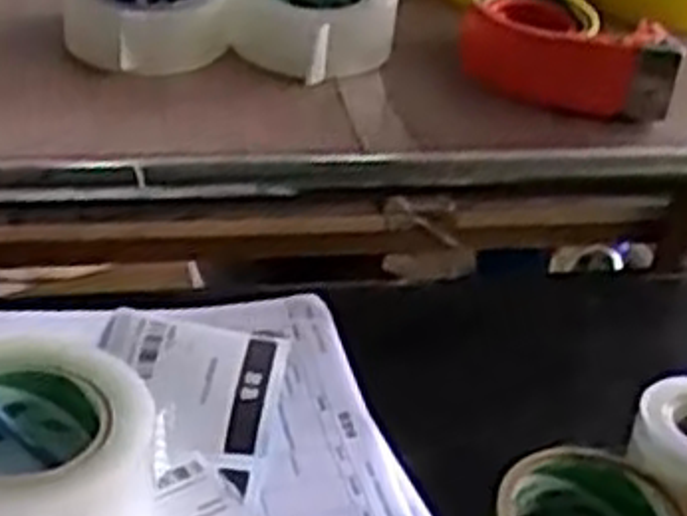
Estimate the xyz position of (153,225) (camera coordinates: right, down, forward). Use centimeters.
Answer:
(-11.5, -2.0, 77.2)

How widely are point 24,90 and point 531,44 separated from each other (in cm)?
36.9

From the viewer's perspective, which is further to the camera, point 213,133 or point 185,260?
point 213,133

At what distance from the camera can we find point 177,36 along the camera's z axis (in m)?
0.943

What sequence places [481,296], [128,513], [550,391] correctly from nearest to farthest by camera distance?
[128,513]
[550,391]
[481,296]

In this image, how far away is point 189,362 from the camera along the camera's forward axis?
2.299ft

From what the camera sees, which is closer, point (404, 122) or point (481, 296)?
point (481, 296)

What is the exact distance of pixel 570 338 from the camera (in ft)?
2.442

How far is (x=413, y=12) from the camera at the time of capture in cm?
107.6

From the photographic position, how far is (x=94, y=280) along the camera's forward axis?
0.809 metres

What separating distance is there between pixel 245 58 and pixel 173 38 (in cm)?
5.6

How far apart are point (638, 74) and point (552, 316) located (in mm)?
240

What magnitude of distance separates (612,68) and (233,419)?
0.422m

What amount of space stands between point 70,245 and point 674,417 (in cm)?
36.4

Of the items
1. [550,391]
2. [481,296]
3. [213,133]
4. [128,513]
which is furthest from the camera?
[213,133]

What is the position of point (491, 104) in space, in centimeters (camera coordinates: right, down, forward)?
(10.8, -11.3, 94.8)

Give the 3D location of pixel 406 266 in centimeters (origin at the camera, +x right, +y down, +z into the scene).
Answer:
(4.0, 0.6, 83.7)

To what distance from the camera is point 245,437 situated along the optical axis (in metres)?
0.664

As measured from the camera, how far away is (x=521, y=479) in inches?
24.35

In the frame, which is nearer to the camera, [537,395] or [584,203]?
[537,395]

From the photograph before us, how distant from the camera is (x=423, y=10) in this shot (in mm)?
1080

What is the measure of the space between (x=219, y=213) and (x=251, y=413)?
0.148 meters

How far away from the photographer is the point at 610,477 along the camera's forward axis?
0.630 metres
